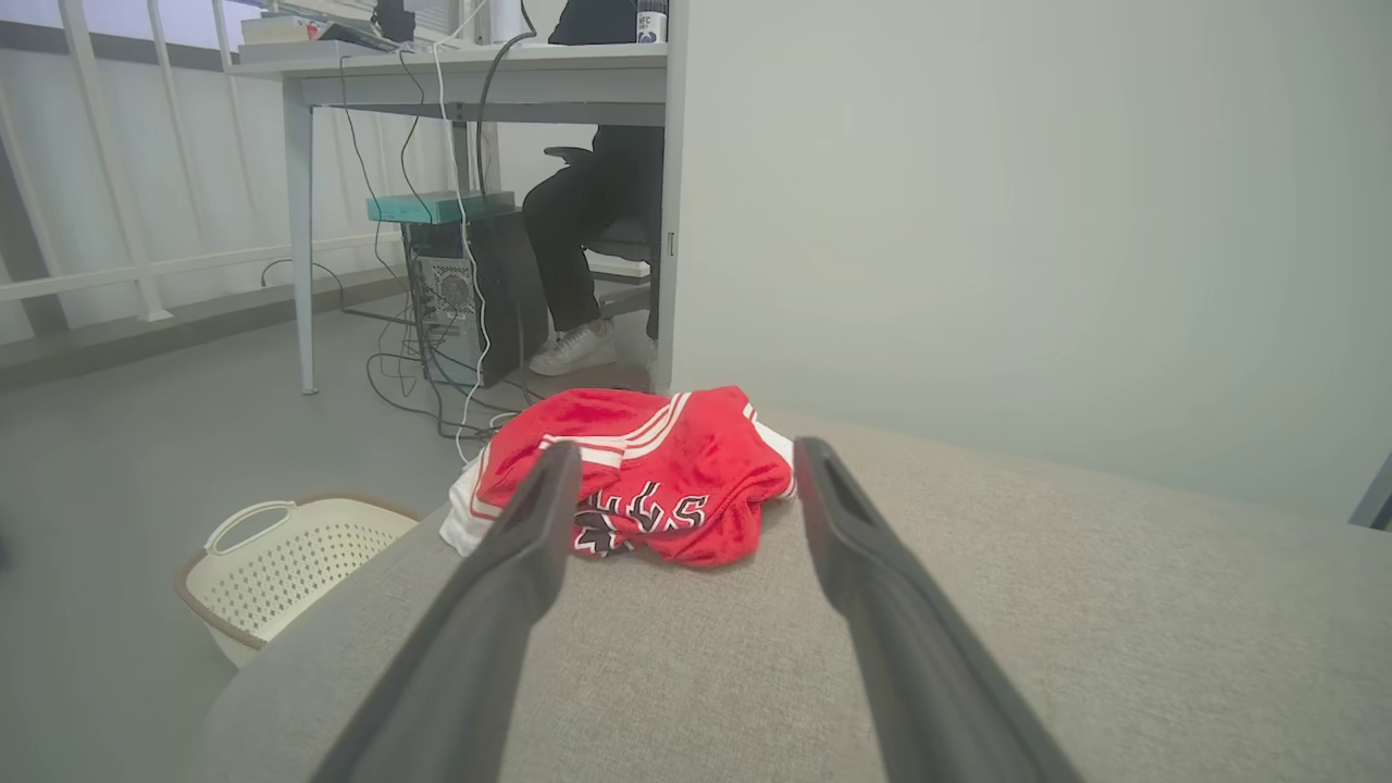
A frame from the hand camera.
Query: How wide does the computer tower measure? Tell me briefly.
Result: Best guess: 35.5 centimetres.
Query: Estimate how far the computer tower near (451, 317) lies from the garment near (683, 460) in the physical scene. Answer in a sentence.
Result: The distance is about 127.0 centimetres.
